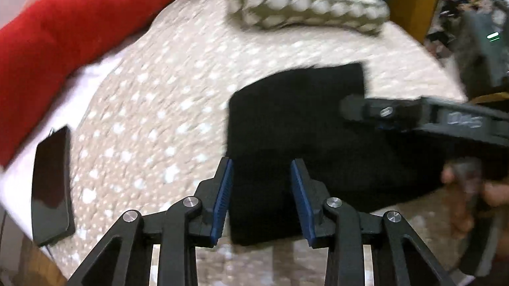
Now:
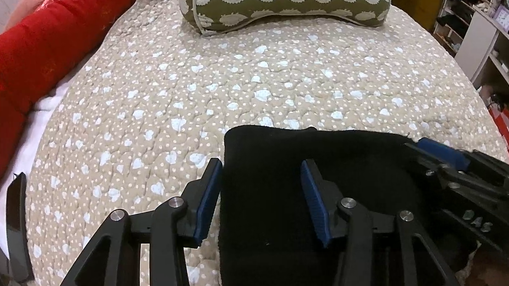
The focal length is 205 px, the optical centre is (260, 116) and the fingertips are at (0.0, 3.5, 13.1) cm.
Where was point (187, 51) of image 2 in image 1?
[239, 40]
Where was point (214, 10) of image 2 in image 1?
[261, 12]
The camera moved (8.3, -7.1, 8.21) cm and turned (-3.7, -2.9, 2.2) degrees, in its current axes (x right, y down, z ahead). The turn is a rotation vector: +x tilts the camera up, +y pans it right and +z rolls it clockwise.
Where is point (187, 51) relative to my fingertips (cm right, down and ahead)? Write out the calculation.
Match in image 1: (239, 40)
Lens distortion: too large to triangulate
Depth ≈ 29.0 cm
Right of the camera ≈ -11.2 cm
Down from the camera ≈ -9.9 cm
From the fingertips = (right, down, depth) - fingertips = (-11.2, -9.9, 29.0) - (0.0, 3.5, 13.1) = (-11.2, -13.4, 15.9) cm
Between the fingers? no
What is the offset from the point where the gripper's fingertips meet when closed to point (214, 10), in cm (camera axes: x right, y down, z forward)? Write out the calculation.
Match in image 1: (261, 12)
Lens distortion: too large to triangulate
Depth ≈ 27.9 cm
Right of the camera ≈ -7.1 cm
Down from the camera ≈ -16.2 cm
From the fingertips = (right, down, depth) - fingertips = (-7.1, -16.2, 27.9) - (0.0, 3.5, 13.1) = (-7.1, -19.7, 14.8) cm
Between the fingers? no
